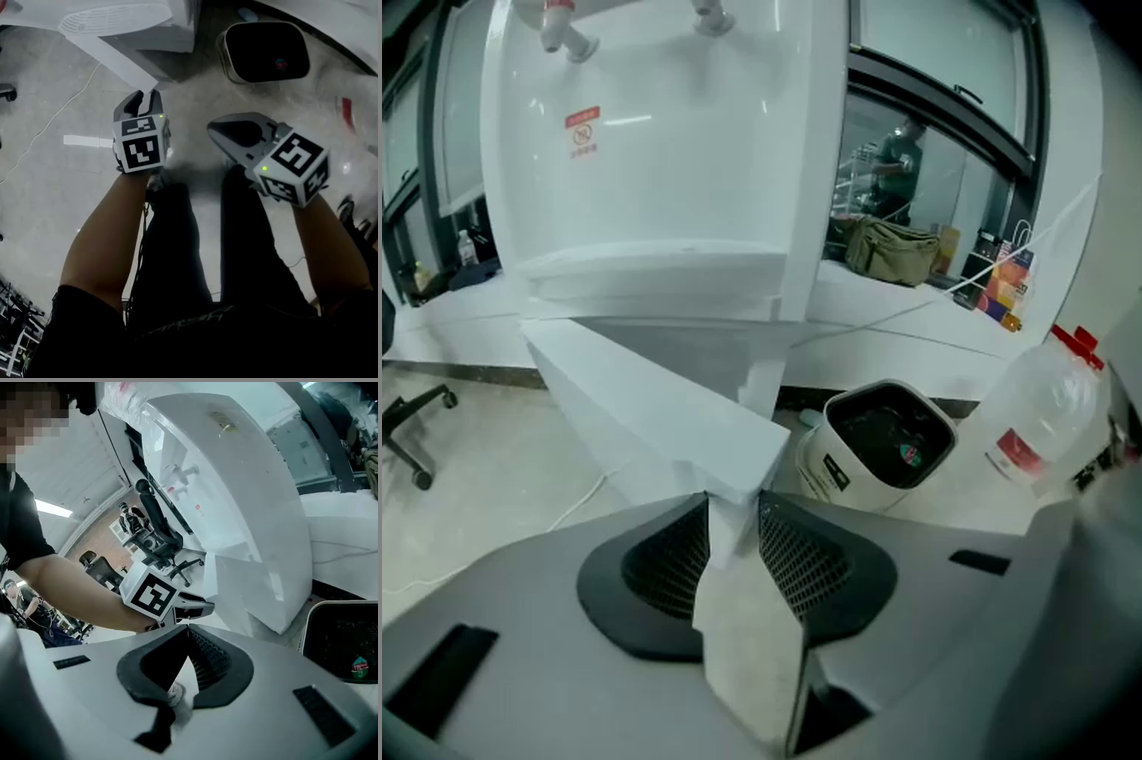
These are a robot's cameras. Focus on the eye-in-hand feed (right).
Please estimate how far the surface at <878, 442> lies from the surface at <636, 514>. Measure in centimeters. 47.2 cm
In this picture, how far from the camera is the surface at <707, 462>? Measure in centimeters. 10.0 cm
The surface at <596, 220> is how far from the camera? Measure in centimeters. 13.7 cm
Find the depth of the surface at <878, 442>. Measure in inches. 17.2 in
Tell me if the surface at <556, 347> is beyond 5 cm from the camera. yes
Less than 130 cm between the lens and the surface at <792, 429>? yes
